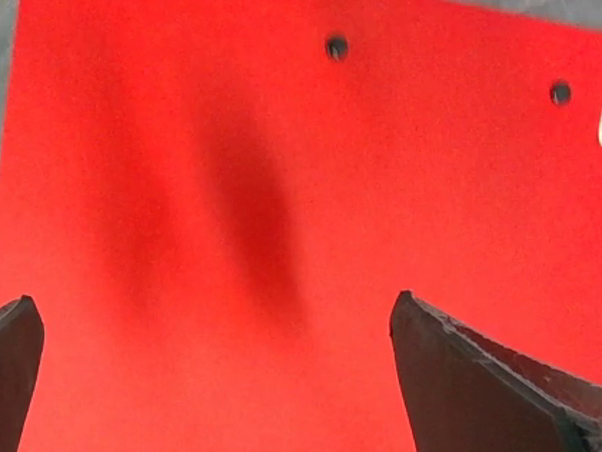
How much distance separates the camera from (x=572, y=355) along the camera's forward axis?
0.833 feet

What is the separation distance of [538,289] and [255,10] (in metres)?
0.148

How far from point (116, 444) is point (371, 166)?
5.41 inches

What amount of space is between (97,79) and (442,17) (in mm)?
123

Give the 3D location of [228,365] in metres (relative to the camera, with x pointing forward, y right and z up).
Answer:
(0.224, -0.027, -0.051)

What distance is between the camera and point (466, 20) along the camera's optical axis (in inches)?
9.11

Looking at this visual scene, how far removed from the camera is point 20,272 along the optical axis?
20.4 cm

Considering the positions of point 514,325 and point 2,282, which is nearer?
point 2,282

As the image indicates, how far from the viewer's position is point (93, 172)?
0.207 m

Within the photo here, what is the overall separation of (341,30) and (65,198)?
0.113m

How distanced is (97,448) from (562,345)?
18.1 cm

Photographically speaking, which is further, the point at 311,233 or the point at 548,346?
the point at 548,346

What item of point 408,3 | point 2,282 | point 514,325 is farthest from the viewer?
point 514,325

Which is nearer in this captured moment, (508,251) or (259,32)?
(259,32)

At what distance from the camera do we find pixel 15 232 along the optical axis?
0.665 ft

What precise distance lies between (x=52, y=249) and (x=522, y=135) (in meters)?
0.175

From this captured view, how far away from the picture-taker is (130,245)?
0.213 meters

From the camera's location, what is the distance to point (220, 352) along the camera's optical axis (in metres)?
0.223

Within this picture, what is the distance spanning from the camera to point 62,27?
200mm

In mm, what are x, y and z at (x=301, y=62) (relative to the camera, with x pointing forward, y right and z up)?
(220, -1, 57)

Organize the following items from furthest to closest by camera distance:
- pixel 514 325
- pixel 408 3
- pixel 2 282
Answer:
pixel 514 325
pixel 408 3
pixel 2 282

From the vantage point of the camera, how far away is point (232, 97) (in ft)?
0.707

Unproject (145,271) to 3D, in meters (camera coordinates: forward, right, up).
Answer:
(0.215, -0.056, -0.016)
